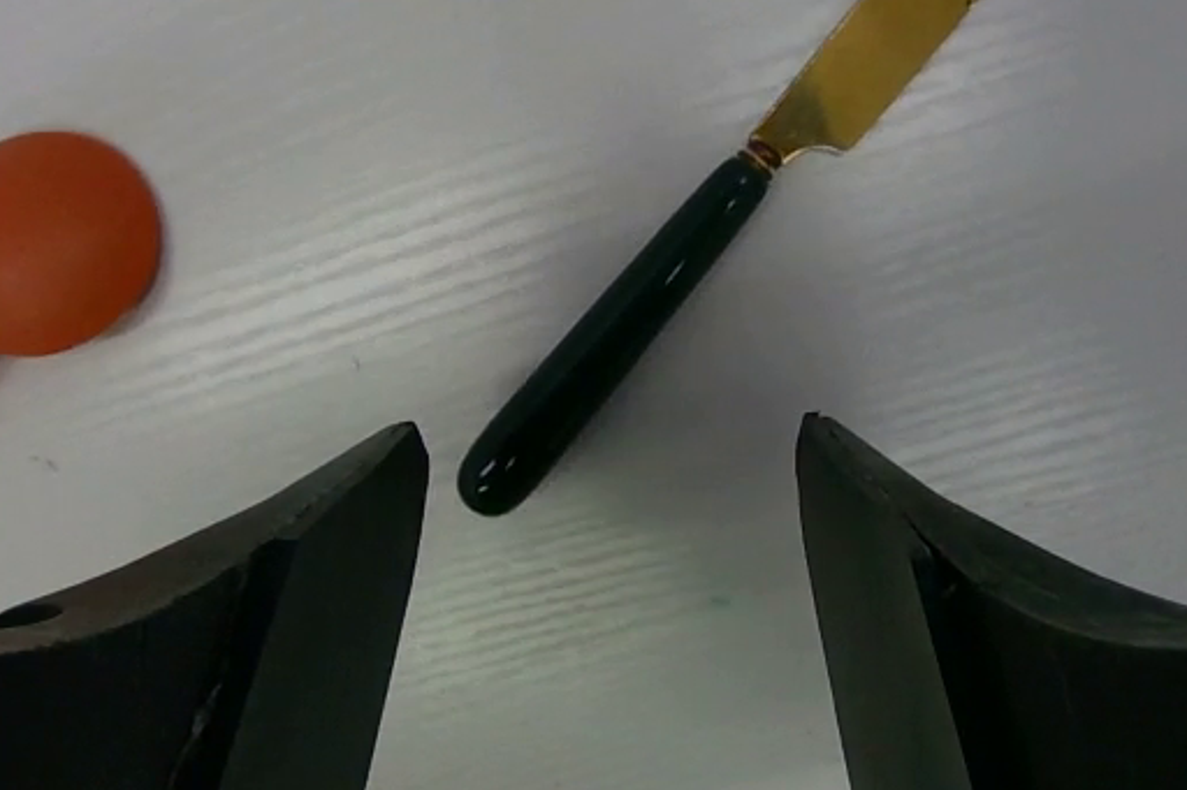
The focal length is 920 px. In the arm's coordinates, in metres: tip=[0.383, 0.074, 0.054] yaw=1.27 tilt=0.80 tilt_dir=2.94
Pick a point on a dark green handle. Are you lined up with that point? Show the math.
Dark green handle: at (615, 330)
Spot straight below the gripper: (630, 411)
Gap right in the image ≈ -0.001 m
Gap up in the image ≈ 0.017 m
Image right, in the arm's axes = (cos(yaw), sin(yaw)) = (cos(1.27), sin(1.27)) = (0.296, 0.955)
Image up, in the arm's axes = (-sin(yaw), cos(yaw)) = (-0.955, 0.296)
Move = gap right × image right + gap up × image up = -0.001 × (0.296, 0.955) + 0.017 × (-0.955, 0.296) = (-0.017, 0.004) m
Goal = tip + move = (0.383, 0.074) + (-0.017, 0.004) = (0.366, 0.078) m
Distance to move = √((-0.017)² + 0.004²) = 0.017 m
Lined up (within 0.02 m)? 0.017 < 0.02, so yes
